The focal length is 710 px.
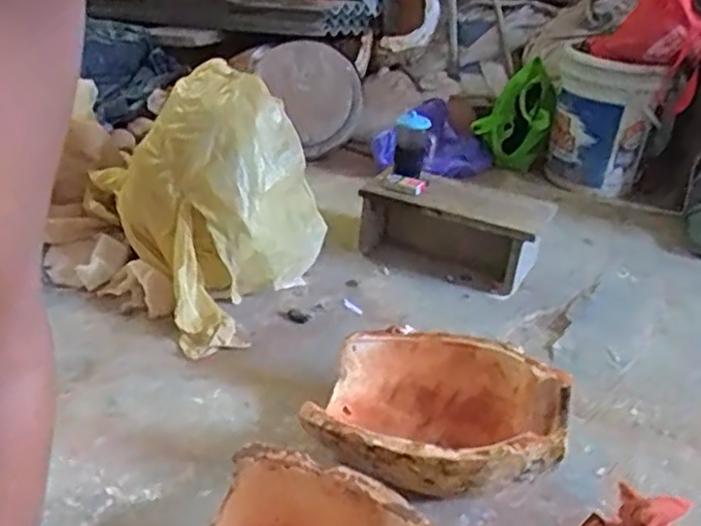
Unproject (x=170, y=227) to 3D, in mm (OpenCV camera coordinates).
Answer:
(-319, -63, 1261)

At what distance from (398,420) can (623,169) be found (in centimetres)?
115.9

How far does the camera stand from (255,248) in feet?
4.130

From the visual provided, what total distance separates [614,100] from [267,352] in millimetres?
1071

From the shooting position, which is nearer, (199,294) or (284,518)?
(284,518)

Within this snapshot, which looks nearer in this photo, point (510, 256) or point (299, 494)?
point (299, 494)

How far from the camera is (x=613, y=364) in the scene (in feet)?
4.021

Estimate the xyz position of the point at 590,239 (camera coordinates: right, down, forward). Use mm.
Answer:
(534, -52, 1584)

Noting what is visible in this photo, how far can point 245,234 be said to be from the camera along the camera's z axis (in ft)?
4.100

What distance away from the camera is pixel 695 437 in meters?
1.038

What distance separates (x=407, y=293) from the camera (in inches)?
57.26

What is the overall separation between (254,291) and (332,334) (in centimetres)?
17.7

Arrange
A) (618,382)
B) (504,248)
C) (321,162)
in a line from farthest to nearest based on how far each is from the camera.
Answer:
(321,162), (504,248), (618,382)

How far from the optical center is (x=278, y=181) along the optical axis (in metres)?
1.275

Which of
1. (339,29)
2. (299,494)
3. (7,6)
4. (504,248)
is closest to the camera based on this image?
(7,6)

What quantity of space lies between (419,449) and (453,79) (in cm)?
161.4

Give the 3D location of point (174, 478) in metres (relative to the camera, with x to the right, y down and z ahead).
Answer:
(-0.234, 0.286, 0.946)

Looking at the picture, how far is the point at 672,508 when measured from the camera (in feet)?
2.409

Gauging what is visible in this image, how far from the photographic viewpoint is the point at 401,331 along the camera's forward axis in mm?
1064

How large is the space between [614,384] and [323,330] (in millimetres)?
513

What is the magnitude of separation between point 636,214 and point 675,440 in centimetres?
85.4

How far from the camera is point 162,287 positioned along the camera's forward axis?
4.151ft

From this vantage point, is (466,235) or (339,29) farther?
(339,29)
